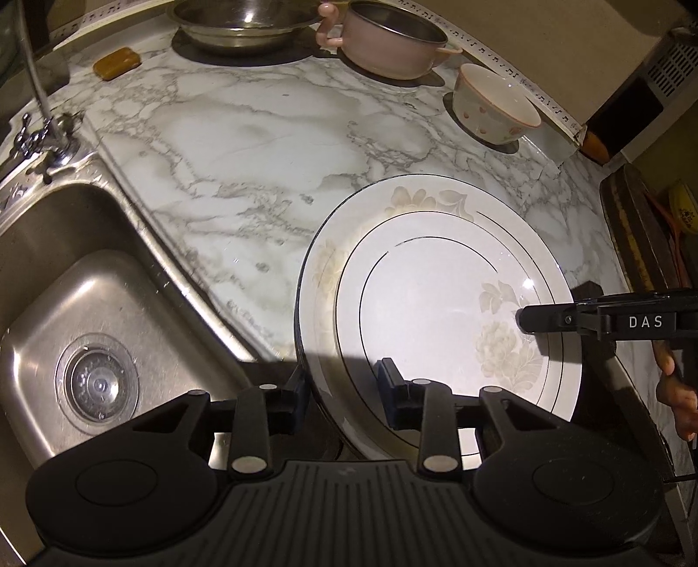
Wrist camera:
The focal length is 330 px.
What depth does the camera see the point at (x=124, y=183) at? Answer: about 7.9 inches
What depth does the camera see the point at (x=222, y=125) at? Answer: about 9.3 inches
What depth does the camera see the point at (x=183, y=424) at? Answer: about 2.8 inches
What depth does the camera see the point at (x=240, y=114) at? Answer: about 9.7 inches
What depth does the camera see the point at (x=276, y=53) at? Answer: about 11.8 inches
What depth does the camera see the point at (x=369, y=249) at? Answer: about 7.1 inches
